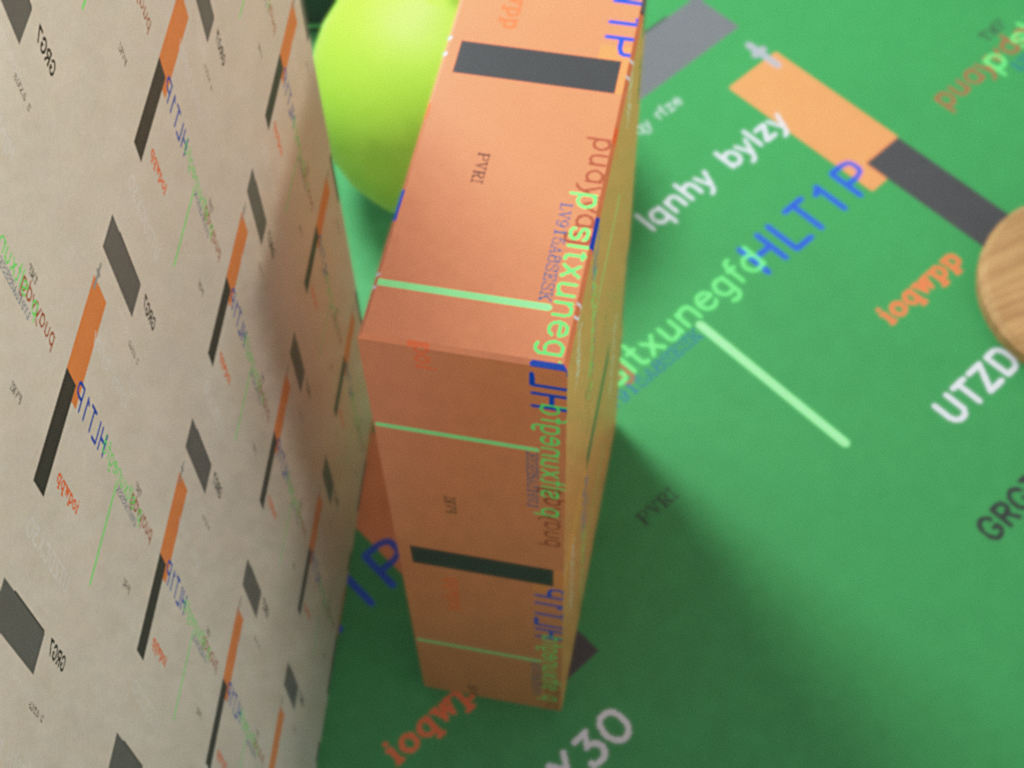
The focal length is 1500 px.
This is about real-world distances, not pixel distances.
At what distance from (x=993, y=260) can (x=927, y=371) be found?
1.66 inches

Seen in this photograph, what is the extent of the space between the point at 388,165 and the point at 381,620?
0.128m

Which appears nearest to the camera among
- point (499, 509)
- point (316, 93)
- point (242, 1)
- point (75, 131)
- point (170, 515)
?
point (75, 131)

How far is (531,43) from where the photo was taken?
0.290 metres

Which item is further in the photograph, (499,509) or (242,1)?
(499,509)

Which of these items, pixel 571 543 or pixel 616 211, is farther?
pixel 571 543

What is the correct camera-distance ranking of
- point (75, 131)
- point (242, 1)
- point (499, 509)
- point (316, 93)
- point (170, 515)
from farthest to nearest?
point (316, 93) > point (499, 509) > point (242, 1) > point (170, 515) > point (75, 131)

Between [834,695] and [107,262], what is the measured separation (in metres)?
0.254

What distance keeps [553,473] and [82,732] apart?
0.348ft

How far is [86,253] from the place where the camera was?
194 mm

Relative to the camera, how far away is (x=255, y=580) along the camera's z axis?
0.988ft

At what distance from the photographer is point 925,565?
16.14 inches

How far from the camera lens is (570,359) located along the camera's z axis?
253 millimetres

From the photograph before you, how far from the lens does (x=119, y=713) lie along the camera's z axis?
0.722ft

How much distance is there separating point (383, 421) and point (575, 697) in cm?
14.2

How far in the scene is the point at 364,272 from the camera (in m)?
0.466

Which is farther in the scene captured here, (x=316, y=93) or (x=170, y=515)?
(x=316, y=93)

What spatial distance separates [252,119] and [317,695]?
0.164 m

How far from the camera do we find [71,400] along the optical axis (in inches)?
7.55

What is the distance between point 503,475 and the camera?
286mm

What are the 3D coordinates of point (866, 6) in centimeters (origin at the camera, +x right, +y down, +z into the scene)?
(12.3, -13.1, 52.3)

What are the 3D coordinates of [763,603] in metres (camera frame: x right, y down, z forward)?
(0.068, 0.059, 0.405)

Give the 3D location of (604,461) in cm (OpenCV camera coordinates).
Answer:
(2.5, 2.1, 40.8)
